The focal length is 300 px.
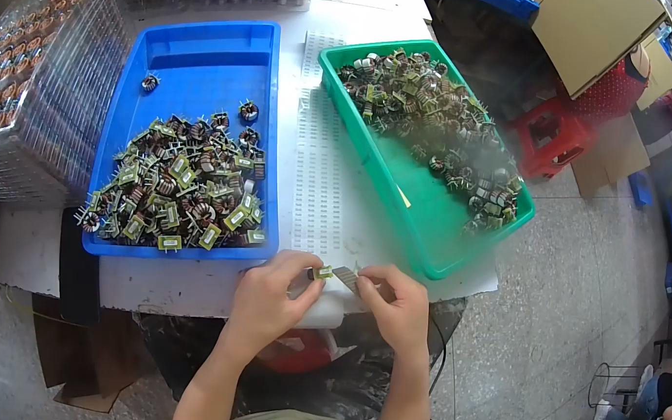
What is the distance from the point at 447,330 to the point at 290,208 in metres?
0.414

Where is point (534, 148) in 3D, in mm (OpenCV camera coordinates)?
(1162, -347, 1449)

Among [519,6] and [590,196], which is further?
[590,196]

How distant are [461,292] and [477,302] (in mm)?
974

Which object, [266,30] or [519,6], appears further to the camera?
[519,6]

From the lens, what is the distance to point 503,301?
49.06 inches

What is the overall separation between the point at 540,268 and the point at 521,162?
2.067 ft

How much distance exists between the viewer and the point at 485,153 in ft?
1.378

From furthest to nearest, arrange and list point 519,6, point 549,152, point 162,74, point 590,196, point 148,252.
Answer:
point 590,196 > point 549,152 > point 519,6 > point 162,74 > point 148,252

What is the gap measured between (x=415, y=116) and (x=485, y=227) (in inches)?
8.21

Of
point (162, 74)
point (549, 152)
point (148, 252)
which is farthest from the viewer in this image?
point (549, 152)

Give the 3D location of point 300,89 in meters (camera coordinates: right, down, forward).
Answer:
(-0.059, -0.194, 0.457)

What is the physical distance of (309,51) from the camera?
1.492 feet

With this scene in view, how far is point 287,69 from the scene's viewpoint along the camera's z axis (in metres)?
0.457

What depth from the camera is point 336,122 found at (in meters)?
0.449

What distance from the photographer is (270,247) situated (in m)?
0.320

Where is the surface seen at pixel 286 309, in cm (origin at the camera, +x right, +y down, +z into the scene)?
(-5.2, 10.5, 30.2)

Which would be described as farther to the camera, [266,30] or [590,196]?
[590,196]

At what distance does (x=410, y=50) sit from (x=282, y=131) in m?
0.281

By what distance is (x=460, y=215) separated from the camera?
44.1cm

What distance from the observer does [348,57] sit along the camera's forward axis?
1.443ft

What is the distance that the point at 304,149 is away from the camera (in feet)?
1.388

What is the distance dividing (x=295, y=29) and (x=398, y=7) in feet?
0.951
